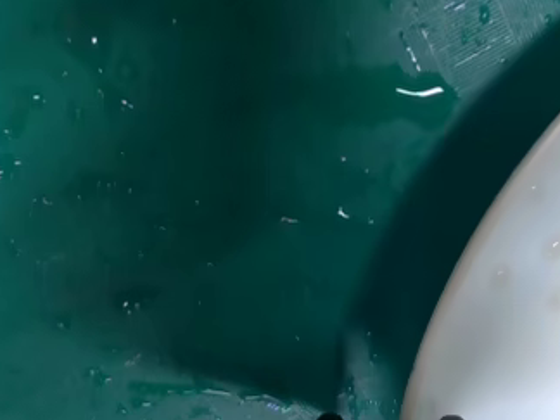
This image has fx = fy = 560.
The camera depth at the tray at [95, 190] is 4 inches.
In this image, the depth of pixel [407, 363] is roughly 4 inches.
The distance between the lens and pixel [317, 99] is 4 inches.
The 3D distance between pixel [317, 99] and pixel [163, 384] comes to 2 inches.
From the viewpoint of this photo, pixel [163, 384] is 4 inches away.
From the viewpoint of this photo, pixel [277, 118] is 4 inches away.
